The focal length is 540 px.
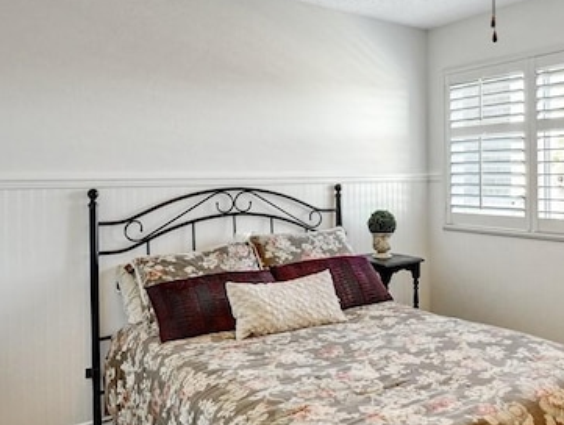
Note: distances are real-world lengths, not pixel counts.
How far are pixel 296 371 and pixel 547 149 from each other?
2.33 metres

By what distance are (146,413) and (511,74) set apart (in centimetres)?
301

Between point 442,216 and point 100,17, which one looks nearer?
point 100,17

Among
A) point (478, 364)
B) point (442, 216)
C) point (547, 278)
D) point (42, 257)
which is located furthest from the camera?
point (442, 216)

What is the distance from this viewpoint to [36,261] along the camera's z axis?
2.90 meters

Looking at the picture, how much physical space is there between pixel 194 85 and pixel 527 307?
2607 mm

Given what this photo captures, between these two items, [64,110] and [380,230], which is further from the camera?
[380,230]

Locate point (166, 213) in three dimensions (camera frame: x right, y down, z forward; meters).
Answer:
(-0.64, -0.01, 3.22)

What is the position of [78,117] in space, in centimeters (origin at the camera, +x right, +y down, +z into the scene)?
(-103, -50, 297)

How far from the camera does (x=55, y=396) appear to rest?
2.99 metres

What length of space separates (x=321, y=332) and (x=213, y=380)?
0.67m

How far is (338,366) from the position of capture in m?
2.12

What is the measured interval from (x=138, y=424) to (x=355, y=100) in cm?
250

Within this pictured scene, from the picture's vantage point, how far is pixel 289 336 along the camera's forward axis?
2.53 metres

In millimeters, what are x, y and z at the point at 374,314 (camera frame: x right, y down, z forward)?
(481, 521, 2813)

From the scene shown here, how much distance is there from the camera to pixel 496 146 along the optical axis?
3730 mm

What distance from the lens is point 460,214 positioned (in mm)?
4061

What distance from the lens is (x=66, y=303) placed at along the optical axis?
2.98 metres

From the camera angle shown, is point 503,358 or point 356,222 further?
point 356,222

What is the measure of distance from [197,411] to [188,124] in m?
1.78

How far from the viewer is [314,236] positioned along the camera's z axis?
10.8 ft

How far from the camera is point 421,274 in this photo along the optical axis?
433cm

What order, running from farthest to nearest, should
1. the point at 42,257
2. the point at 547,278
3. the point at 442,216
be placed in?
the point at 442,216 > the point at 547,278 > the point at 42,257
